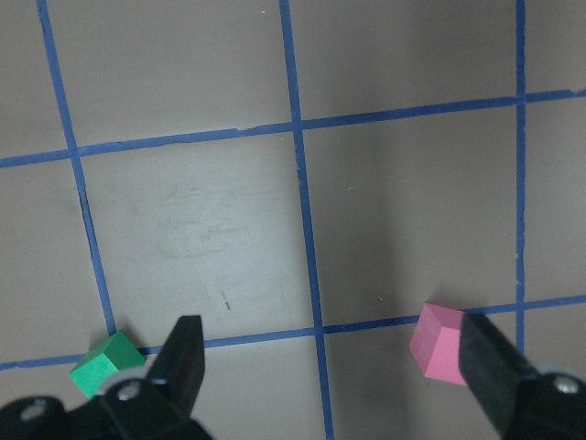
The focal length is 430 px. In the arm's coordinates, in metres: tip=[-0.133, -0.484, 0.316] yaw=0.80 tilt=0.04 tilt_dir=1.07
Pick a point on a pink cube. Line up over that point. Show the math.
Pink cube: at (439, 342)
Where the gripper would land: (305, 198)
Offset right in the image ≈ 0.134 m
Offset up in the image ≈ -0.146 m
Image right, in the arm's axes = (cos(yaw), sin(yaw)) = (cos(0.80), sin(0.80)) = (0.697, 0.717)
Image up, in the arm's axes = (-sin(yaw), cos(yaw)) = (-0.717, 0.697)
Move = offset right · image right + offset up · image up = 0.134 · (0.697, 0.717) + (-0.146) · (-0.717, 0.697) = (0.198, -0.006) m
Target = tip + move = (-0.133, -0.484) + (0.198, -0.006) = (0.065, -0.490) m
Length of the move = √(0.198² + (-0.006)²) = 0.198 m
Lined up before the move (within 0.02 m)? 0.198 ≥ 0.02, so no
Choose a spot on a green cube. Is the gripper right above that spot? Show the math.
Green cube: at (106, 362)
Where the gripper would land: (305, 198)
Offset right in the image ≈ -0.215 m
Offset up in the image ≈ -0.165 m
Image right, in the arm's axes = (cos(yaw), sin(yaw)) = (cos(0.80), sin(0.80)) = (0.697, 0.717)
Image up, in the arm's axes = (-sin(yaw), cos(yaw)) = (-0.717, 0.697)
Move = offset right · image right + offset up · image up = -0.215 · (0.697, 0.717) + (-0.165) · (-0.717, 0.697) = (-0.032, -0.269) m
Target = tip + move = (-0.133, -0.484) + (-0.032, -0.269) = (-0.165, -0.753) m
Length of the move = √((-0.032)² + (-0.269)²) = 0.271 m
Lined up (within 0.02 m)? 0.271 ≥ 0.02, so no
